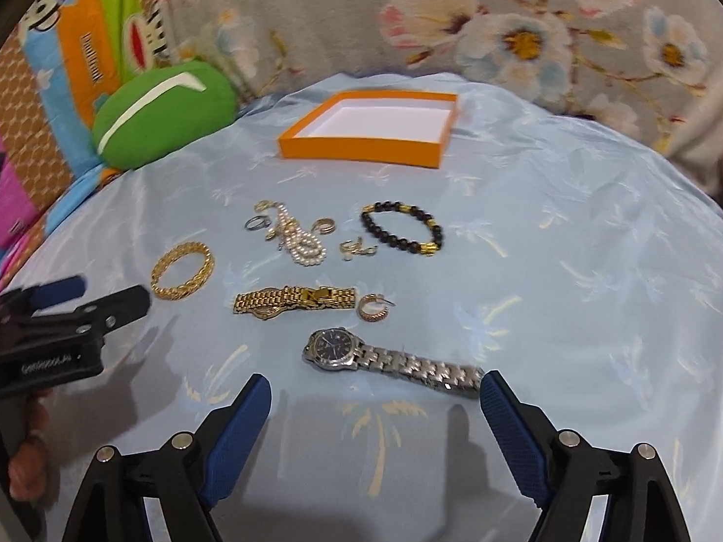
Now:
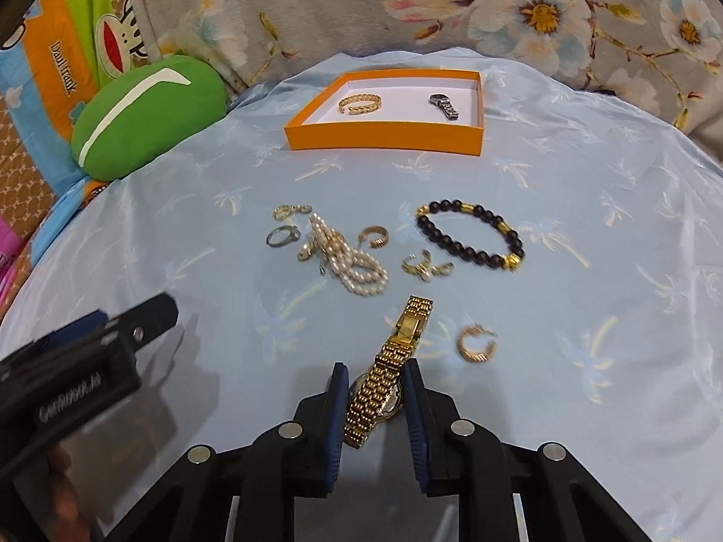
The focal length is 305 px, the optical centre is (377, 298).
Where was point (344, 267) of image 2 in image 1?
[294, 245]
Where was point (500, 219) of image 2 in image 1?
[429, 217]
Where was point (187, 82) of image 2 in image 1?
[202, 88]
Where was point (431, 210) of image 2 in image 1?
[375, 209]
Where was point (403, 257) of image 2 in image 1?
[342, 241]
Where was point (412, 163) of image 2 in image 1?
[375, 173]
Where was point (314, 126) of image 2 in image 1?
[303, 139]
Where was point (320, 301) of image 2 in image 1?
[273, 268]
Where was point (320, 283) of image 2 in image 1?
[276, 256]
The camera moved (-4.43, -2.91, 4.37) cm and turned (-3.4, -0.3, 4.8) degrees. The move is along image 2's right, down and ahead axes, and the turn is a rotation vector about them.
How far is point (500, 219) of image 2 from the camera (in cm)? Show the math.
Same point in image 1: (429, 217)
Lens distortion: too large to triangulate
Depth by eye ~ 18.4 cm
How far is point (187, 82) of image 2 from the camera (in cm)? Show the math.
Same point in image 1: (202, 88)
Lens distortion: too large to triangulate
Depth by eye ~ 39.8 cm
